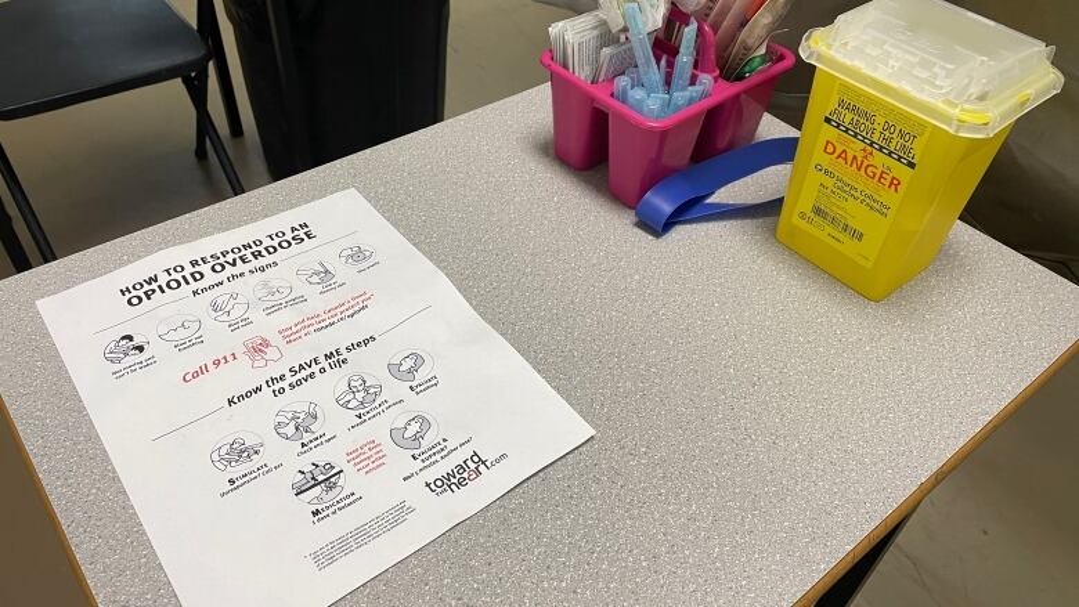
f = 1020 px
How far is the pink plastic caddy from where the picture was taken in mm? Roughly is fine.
Roughly 725 millimeters.

